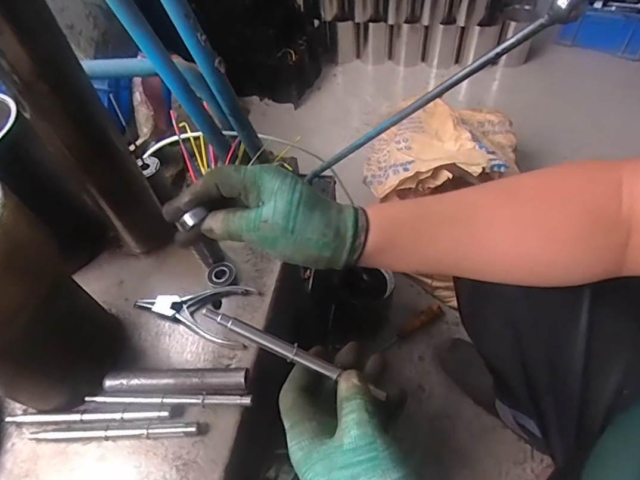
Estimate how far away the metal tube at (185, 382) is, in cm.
40.7
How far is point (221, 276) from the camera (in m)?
0.484
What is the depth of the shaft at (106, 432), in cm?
39.1
